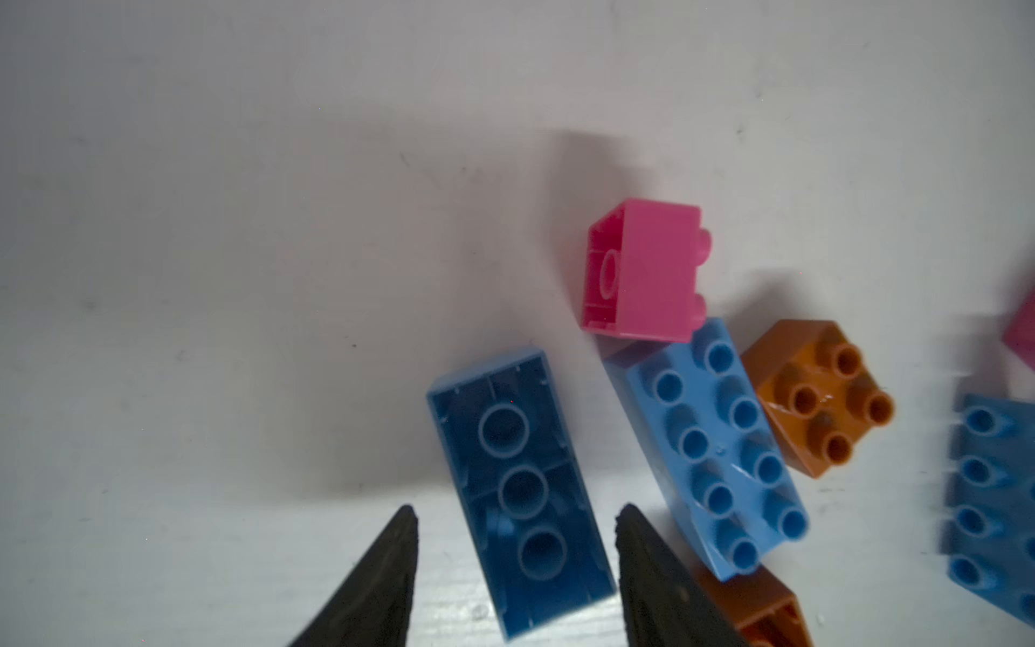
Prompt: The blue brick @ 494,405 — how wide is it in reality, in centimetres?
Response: 3.2 cm

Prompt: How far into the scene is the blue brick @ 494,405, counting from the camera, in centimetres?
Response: 9.5 cm

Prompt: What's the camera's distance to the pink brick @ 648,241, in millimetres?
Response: 88 mm

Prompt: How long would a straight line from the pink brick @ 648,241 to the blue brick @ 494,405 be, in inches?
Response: 2.1 in

